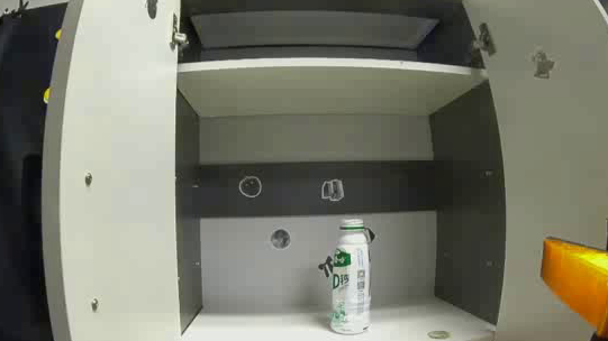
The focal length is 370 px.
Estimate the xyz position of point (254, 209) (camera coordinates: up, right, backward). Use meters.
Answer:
(-0.087, -0.098, -0.705)

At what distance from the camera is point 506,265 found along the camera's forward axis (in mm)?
447

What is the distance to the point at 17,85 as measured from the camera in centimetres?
79.6

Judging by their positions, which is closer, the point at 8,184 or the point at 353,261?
the point at 353,261

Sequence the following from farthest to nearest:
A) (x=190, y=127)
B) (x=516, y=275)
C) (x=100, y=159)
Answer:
(x=190, y=127), (x=516, y=275), (x=100, y=159)

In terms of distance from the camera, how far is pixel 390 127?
76.7 centimetres

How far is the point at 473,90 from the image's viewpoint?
0.573m

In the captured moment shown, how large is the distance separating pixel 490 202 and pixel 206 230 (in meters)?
0.533

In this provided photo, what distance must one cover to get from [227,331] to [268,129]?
44.7cm

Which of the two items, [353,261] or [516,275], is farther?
[353,261]

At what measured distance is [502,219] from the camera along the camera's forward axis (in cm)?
48.6

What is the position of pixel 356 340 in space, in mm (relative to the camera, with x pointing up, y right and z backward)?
(-284, 90, -481)

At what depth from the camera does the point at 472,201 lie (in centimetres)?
59.3

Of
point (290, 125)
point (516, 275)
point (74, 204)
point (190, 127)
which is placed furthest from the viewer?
point (290, 125)

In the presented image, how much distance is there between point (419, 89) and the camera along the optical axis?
1.991ft

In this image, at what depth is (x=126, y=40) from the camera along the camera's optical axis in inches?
11.14

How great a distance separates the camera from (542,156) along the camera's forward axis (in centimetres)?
38.3

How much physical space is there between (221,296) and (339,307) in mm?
272

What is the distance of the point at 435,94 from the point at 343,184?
27.6 cm

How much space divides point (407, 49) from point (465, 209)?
1.394ft

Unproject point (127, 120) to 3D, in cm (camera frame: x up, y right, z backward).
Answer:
(5.4, -15.4, -28.8)

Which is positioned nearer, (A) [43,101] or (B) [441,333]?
(B) [441,333]

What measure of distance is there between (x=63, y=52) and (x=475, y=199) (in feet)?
2.035
